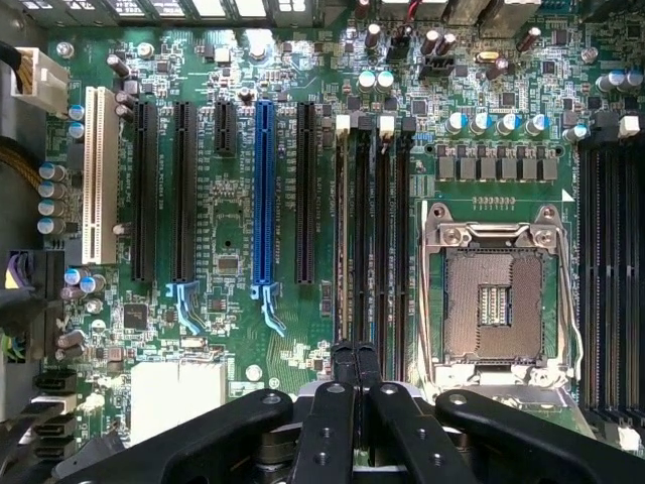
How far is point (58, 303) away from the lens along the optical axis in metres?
0.192

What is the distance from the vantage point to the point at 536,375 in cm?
19.7

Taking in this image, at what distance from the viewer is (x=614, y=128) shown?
0.184 metres

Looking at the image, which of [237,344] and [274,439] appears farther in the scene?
[237,344]

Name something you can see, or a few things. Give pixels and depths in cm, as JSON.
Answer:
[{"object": "empty CPU socket", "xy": [492, 301], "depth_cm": 19.9}]

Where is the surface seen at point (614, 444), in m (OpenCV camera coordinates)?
(0.137, 0.093, 0.184)

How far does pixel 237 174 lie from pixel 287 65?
0.062m

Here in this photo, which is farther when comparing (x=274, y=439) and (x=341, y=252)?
(x=341, y=252)

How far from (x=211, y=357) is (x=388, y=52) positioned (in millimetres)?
177

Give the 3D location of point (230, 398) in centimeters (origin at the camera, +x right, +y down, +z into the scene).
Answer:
(-4.6, 7.7, 20.1)

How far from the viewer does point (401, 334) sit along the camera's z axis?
0.650 feet

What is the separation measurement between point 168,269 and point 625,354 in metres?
0.234

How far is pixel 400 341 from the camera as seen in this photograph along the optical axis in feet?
0.650

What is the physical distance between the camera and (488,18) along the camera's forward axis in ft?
0.626

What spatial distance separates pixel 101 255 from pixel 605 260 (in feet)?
0.813

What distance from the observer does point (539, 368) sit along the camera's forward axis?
19.7cm

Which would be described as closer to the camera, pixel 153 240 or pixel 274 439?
pixel 274 439

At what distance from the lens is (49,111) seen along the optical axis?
0.650 ft
